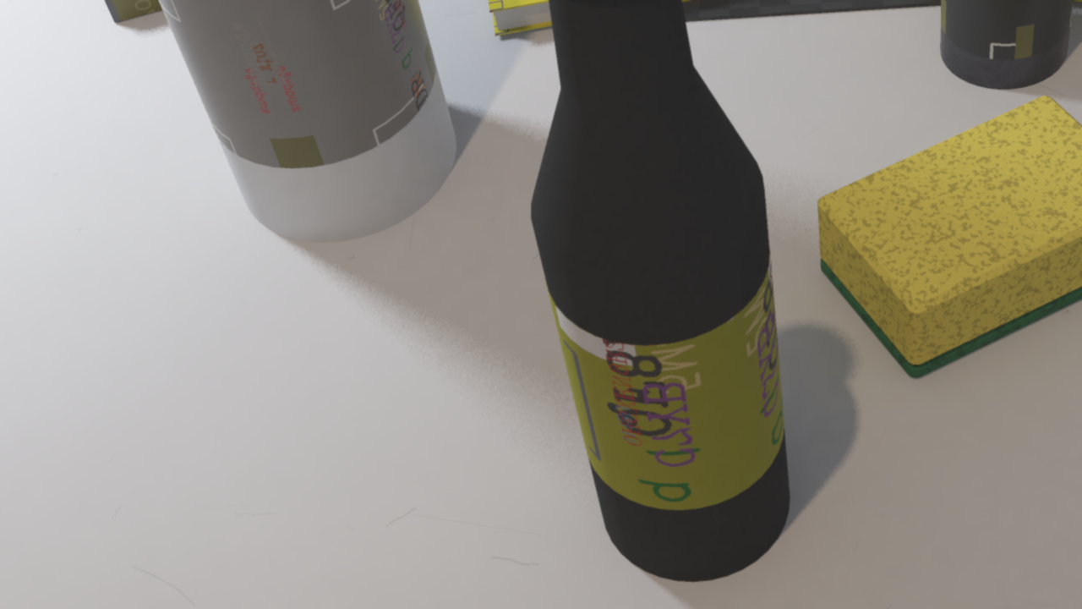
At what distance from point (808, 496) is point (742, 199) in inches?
5.79

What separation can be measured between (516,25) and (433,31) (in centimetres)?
3.8

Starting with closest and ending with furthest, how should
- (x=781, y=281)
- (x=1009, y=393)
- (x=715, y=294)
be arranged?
(x=715, y=294) < (x=1009, y=393) < (x=781, y=281)

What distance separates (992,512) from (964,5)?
0.200 m

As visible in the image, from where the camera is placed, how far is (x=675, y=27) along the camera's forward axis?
36.1cm

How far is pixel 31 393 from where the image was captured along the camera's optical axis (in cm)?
59.1

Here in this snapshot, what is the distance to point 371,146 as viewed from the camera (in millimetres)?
587

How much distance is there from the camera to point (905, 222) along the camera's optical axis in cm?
52.8

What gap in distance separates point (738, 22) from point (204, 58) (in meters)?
0.225

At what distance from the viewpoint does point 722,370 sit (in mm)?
423

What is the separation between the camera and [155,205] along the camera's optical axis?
64.8 centimetres

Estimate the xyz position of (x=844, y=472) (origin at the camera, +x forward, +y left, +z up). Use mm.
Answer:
(512, -96, -53)

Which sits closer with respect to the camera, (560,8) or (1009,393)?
(560,8)

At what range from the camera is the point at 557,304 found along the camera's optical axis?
0.421 metres

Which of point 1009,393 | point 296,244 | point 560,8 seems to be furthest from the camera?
point 296,244

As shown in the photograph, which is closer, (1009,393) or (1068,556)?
(1068,556)

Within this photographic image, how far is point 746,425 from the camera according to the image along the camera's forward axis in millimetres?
446

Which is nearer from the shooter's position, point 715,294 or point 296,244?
point 715,294

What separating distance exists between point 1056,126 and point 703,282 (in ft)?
0.685

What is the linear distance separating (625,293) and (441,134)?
240 millimetres

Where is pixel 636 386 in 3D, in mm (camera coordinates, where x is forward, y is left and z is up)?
(424, -25, -22)

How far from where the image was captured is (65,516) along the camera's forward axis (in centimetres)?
55.1

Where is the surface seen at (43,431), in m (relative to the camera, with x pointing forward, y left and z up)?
(0.578, 0.178, -0.046)
